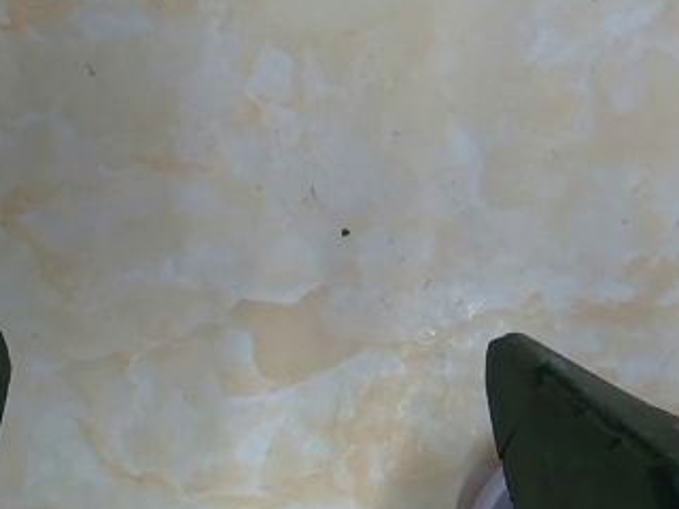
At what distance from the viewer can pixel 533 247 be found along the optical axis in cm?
27.4

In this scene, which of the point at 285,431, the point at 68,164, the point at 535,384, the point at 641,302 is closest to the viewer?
the point at 535,384

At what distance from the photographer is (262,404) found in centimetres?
25.4

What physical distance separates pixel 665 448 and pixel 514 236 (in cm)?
17.9

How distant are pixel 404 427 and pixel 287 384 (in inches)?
1.60

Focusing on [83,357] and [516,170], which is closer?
[83,357]

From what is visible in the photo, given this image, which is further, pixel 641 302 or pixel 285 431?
pixel 641 302

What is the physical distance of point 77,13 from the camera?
0.231m

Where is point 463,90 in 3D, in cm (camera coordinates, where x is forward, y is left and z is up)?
(26.4, -3.8, 5.1)

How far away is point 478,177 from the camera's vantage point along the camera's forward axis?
268 millimetres

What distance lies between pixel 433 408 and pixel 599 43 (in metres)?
0.128

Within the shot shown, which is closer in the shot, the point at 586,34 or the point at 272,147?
the point at 272,147

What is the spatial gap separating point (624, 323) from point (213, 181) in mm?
144

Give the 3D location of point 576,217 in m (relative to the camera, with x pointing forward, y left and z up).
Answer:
(0.277, -0.075, 0.012)

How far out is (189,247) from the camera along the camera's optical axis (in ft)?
0.803

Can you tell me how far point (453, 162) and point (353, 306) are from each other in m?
0.055

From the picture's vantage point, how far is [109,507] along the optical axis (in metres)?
0.244

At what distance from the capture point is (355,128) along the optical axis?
0.256 meters

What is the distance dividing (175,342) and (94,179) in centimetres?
5.4

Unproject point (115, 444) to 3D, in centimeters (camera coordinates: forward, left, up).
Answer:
(24.3, 6.7, -5.7)

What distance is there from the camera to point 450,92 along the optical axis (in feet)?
0.863

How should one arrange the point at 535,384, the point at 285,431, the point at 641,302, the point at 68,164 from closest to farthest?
1. the point at 535,384
2. the point at 68,164
3. the point at 285,431
4. the point at 641,302

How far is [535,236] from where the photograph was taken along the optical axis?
0.274 metres
